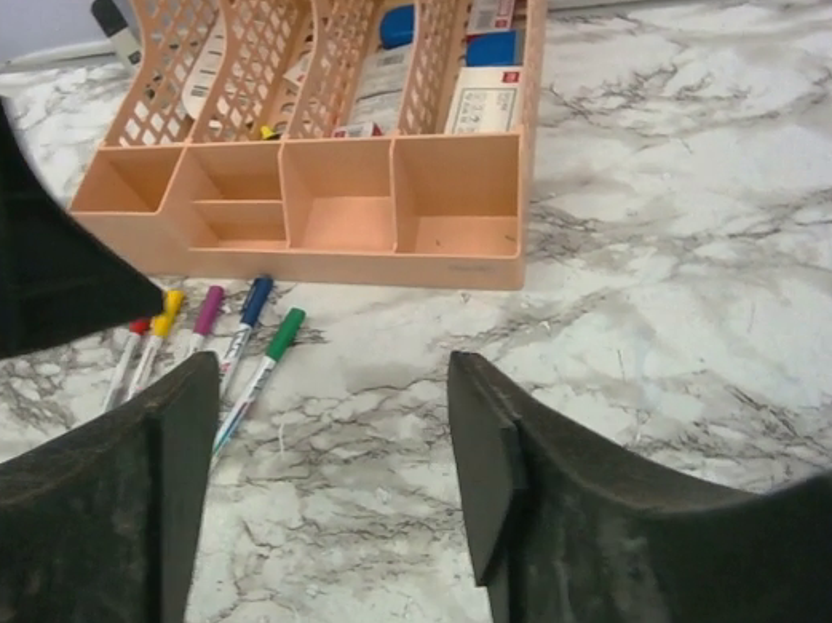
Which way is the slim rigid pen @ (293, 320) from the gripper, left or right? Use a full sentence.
In the photo, the slim rigid pen @ (293, 320) is found to the left of the gripper.
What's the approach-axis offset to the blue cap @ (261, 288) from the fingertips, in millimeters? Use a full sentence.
The forward offset of the blue cap @ (261, 288) from the gripper's fingertips along the gripper's axis is 224 mm.
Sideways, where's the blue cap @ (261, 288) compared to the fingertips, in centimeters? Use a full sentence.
Relative to the jaws, the side-to-side position of the blue cap @ (261, 288) is 6.6 cm to the left.
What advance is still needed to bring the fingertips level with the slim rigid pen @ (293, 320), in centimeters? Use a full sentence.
Moving straight along its axis, the tool tip reaches the level of the slim rigid pen @ (293, 320) after 19.2 cm.
